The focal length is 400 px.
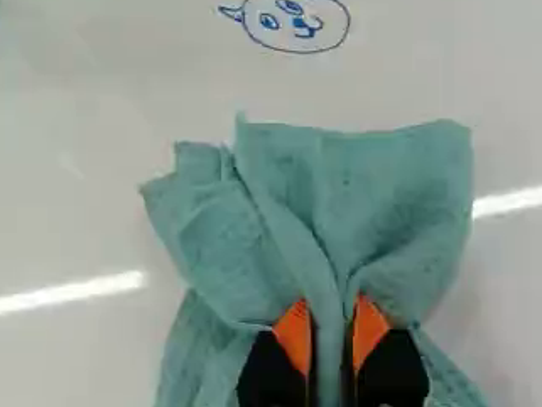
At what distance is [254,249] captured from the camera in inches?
6.95

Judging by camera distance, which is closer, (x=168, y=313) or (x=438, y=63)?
(x=168, y=313)

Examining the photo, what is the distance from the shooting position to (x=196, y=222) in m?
0.190

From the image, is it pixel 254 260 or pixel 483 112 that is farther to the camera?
pixel 483 112

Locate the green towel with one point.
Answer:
(355, 184)

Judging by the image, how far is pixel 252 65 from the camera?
12.07 inches

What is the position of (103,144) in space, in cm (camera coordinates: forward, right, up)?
(30.0, -11.2, 3.9)

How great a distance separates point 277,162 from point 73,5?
11.37 inches

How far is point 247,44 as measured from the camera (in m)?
0.317

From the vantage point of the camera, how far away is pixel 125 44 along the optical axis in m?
0.344

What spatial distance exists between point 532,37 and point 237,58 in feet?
0.679

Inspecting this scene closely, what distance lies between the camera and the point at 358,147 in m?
0.187

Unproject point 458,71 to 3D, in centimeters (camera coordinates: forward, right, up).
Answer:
(26.6, 12.6, 8.8)

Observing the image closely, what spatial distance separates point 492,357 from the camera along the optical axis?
0.179m

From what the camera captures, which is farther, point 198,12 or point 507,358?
point 198,12

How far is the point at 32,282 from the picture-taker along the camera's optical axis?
10.17 inches

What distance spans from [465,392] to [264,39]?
27.1 centimetres
